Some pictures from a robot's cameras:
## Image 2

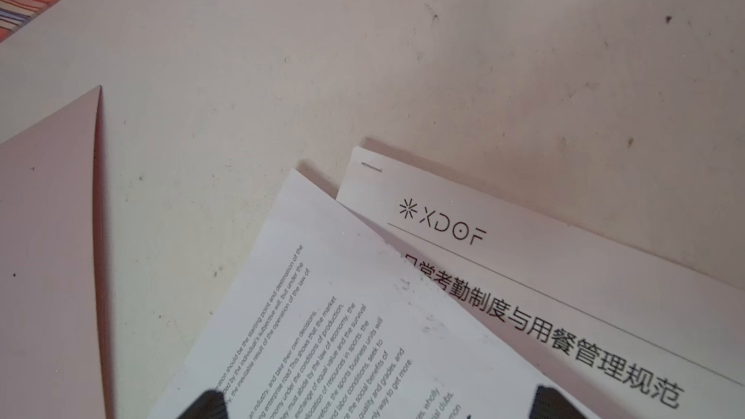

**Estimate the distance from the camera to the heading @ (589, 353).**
about 15.0cm

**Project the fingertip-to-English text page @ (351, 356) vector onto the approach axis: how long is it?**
about 7.5cm

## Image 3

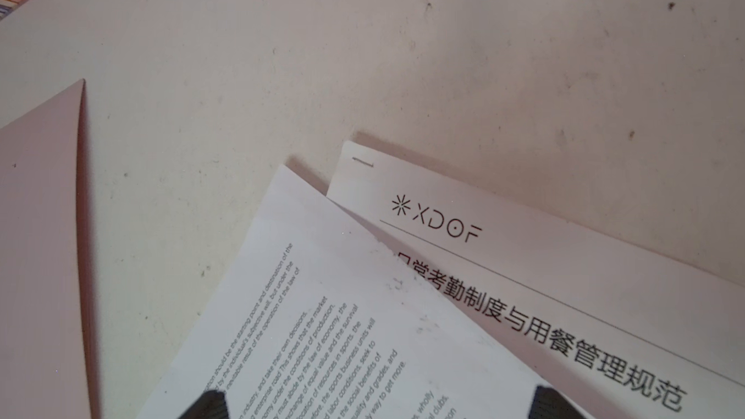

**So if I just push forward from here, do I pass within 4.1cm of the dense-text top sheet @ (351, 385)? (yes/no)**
no

